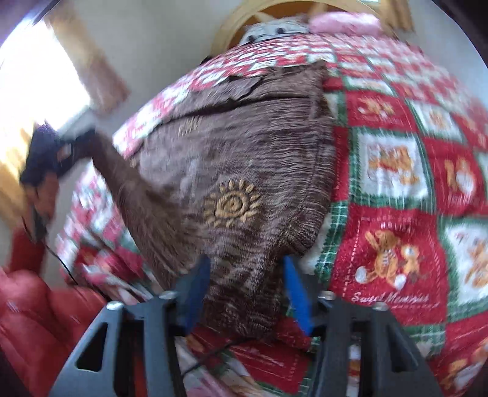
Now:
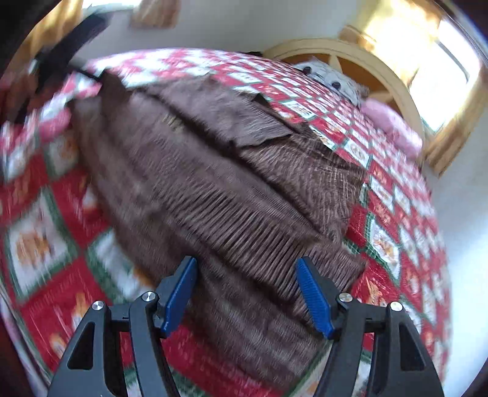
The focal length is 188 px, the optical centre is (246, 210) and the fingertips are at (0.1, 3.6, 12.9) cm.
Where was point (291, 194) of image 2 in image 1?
[276, 93]
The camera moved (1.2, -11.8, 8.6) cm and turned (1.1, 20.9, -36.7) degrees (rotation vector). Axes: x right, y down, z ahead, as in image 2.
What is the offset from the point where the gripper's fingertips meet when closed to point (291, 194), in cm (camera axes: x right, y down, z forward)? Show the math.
Same point in image 1: (276, 93)
Lens distortion: too large to triangulate
Estimated depth ~ 18.1 cm
Right of the camera ~ 4.5 cm
Down from the camera ~ -1.6 cm
From the fingertips = (right, down, depth) - fingertips = (4.5, -1.6, 18.1) - (0.1, 3.6, 12.9) = (4.4, -5.2, 5.2) cm
Would the fingertips close on that exact spot? no
